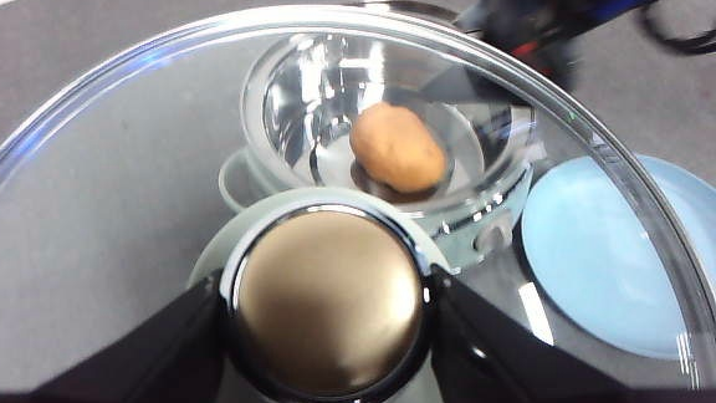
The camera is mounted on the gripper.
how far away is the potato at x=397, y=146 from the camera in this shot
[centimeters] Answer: It's about 43.7 centimeters away.
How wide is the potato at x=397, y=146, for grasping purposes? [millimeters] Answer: Probably around 84 millimeters.
